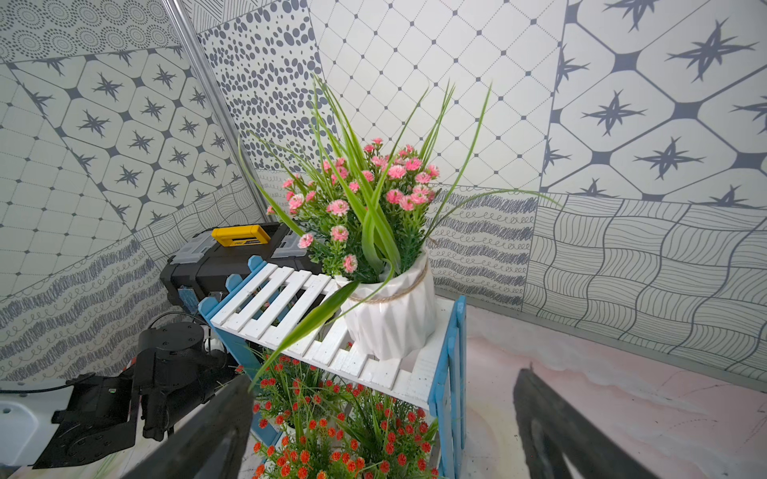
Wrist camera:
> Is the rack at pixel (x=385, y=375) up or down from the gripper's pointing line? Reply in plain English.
In the gripper frame, the vertical direction toward the rack at pixel (x=385, y=375) is down.
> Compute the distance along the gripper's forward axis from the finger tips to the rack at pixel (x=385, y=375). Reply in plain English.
The remaining forward travel before the fingers are even with the rack at pixel (x=385, y=375) is 3.7 inches.
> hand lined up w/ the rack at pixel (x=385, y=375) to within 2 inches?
nope
